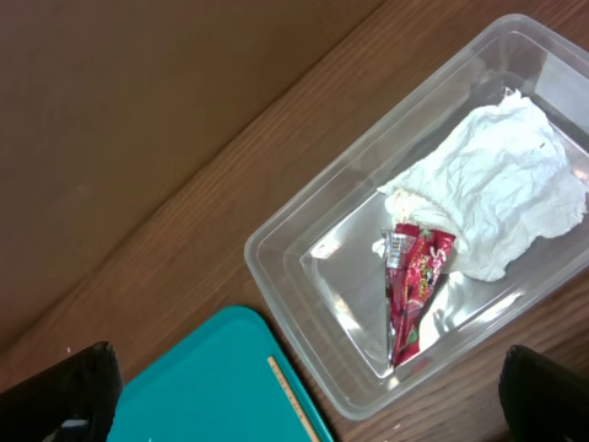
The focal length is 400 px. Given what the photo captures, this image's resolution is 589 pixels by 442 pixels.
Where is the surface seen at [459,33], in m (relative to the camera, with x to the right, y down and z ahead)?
(0.187, -0.212, 0.440)

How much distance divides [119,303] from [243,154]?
11.03 inches

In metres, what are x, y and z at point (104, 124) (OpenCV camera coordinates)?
(-0.200, -0.102, 0.427)

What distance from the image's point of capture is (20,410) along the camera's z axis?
66mm

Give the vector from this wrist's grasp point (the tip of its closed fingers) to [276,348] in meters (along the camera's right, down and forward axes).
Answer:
(-0.023, 0.110, 0.358)

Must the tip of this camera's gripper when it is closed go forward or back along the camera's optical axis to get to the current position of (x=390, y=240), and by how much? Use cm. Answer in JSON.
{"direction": "forward", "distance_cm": 28.8}

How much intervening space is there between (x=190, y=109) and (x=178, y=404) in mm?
362

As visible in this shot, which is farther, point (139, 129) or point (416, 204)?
point (139, 129)

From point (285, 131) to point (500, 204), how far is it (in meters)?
0.273

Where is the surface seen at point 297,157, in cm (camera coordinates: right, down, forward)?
(0.5, -7.9, 50.0)

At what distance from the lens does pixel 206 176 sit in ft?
1.826

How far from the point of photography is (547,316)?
0.354m

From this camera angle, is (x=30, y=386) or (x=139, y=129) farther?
(x=139, y=129)

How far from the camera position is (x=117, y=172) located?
19.26 inches

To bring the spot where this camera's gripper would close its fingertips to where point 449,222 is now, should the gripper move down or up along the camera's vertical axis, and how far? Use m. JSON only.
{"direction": "up", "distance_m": 0.033}

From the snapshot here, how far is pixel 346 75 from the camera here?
492 mm

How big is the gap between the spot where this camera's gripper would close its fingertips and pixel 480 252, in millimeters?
319

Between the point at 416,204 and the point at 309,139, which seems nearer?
the point at 416,204

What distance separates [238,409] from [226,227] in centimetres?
22.0

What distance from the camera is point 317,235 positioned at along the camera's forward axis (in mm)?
462

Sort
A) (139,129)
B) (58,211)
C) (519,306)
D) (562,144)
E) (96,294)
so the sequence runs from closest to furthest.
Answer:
(519,306), (562,144), (139,129), (58,211), (96,294)

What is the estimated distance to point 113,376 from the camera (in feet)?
0.314

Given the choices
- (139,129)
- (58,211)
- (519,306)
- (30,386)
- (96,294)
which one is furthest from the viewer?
(96,294)

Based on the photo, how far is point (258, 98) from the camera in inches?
20.17

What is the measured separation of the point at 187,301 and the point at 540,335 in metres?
0.406

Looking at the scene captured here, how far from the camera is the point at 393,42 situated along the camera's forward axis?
474 millimetres

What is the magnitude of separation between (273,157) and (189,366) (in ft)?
0.932
